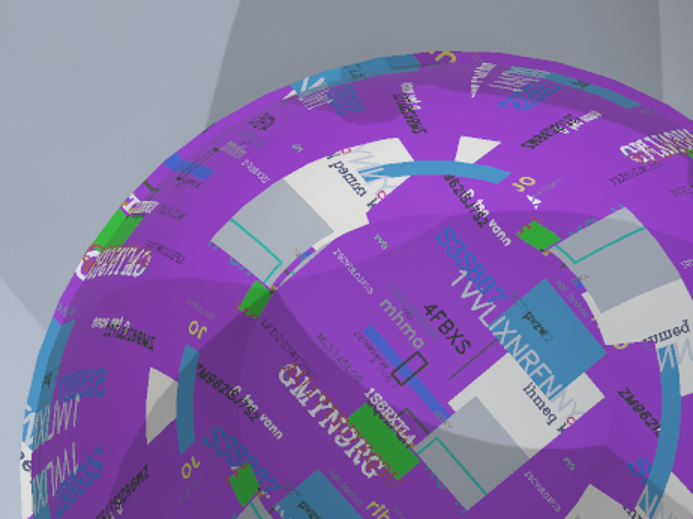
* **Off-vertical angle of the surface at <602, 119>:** 8°
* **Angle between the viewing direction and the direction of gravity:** 4°
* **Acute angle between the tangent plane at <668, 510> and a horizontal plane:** 56°
